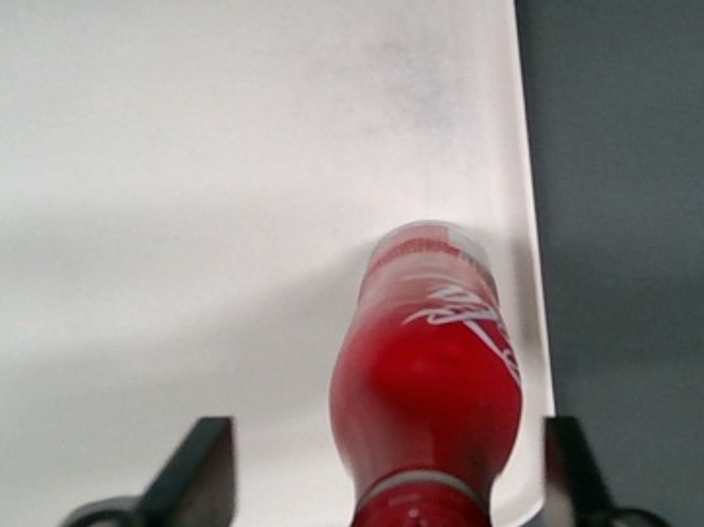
tray pixel:
<146, 172>
nearest to cam (the coke bottle|the point at <450, 302>):
The coke bottle.
